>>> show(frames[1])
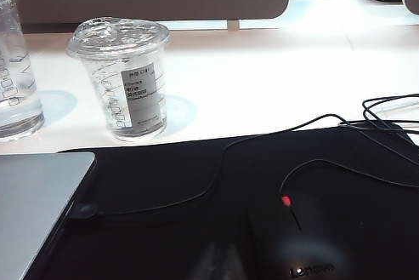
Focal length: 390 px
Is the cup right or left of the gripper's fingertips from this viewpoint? Left.
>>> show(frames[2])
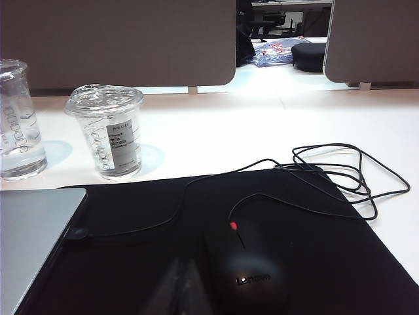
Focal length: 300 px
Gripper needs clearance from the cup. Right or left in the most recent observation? Right.
